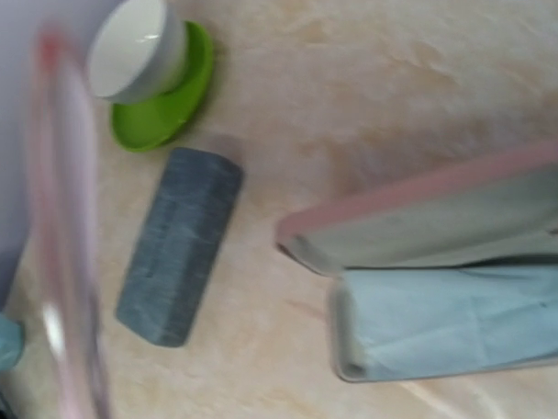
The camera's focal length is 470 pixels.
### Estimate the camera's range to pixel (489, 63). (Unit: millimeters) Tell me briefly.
It's roughly 295 millimeters from the lens.

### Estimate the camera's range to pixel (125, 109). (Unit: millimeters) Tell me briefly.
It's roughly 501 millimeters from the lens.

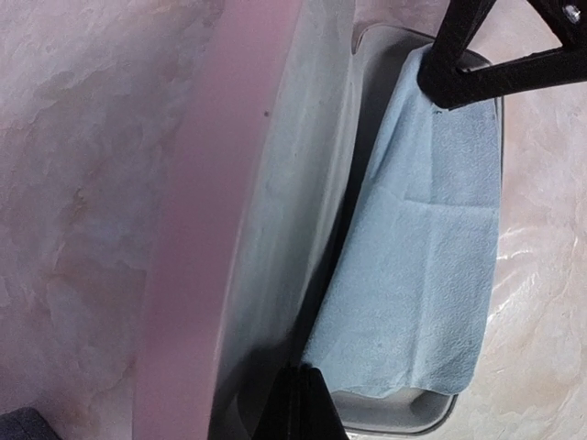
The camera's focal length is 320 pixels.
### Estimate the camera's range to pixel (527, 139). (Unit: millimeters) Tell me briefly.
It's roughly 128 millimeters from the lens.

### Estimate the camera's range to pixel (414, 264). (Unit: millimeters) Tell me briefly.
It's roughly 102 millimeters from the lens.

